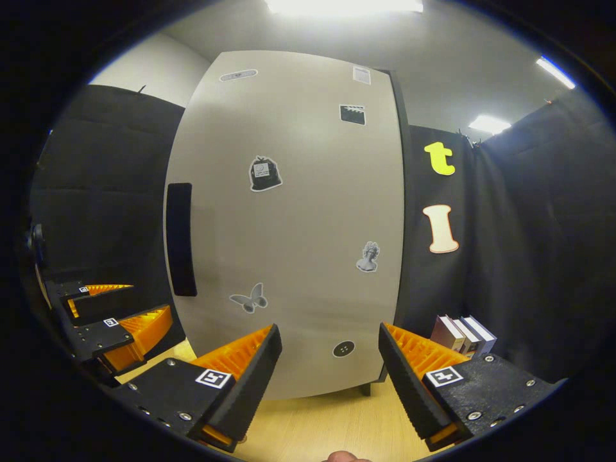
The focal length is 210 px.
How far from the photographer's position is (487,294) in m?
0.64

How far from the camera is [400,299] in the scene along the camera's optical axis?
308 mm

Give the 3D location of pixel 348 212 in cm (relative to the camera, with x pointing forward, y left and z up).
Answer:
(27.3, -5.5, 2.8)

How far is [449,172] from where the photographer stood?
0.97 meters

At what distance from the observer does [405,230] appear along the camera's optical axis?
0.30 m

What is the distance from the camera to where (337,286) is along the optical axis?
277 millimetres

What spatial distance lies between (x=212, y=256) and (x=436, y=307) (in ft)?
3.14

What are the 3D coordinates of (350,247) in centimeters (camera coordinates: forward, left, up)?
(27.8, -5.9, -2.6)

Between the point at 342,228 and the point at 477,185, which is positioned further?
the point at 477,185

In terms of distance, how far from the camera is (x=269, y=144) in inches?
9.28

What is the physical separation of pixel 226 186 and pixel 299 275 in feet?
0.51

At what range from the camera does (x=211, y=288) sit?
0.23 meters

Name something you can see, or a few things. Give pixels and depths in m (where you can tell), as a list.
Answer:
- tall pale cabinet door (302, 212): 0.256 m
- light wooden table (328, 424)

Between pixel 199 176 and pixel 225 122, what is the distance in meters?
0.09

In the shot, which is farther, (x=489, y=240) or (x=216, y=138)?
(x=489, y=240)

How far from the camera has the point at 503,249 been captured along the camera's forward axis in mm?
630

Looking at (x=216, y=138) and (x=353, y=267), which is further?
(x=353, y=267)

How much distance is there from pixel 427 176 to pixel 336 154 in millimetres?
979
